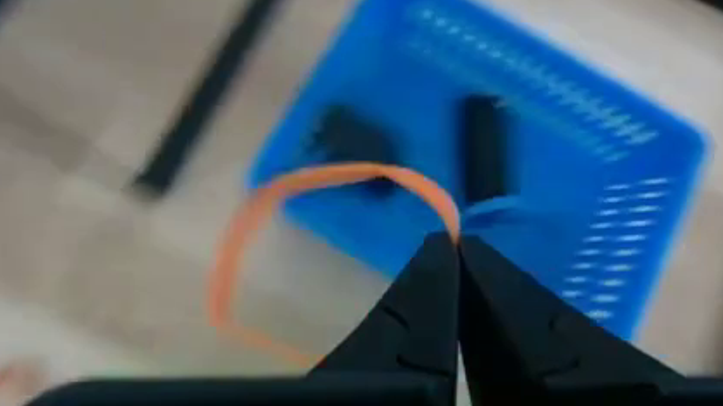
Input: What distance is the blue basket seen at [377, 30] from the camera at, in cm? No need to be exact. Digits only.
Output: 24
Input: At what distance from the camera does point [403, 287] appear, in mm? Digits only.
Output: 80
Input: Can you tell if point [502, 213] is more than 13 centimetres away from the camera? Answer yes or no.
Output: yes
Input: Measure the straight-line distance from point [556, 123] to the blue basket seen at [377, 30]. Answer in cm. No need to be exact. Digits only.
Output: 9
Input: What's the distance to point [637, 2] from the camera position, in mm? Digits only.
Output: 292
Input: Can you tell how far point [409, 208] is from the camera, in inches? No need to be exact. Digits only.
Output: 10
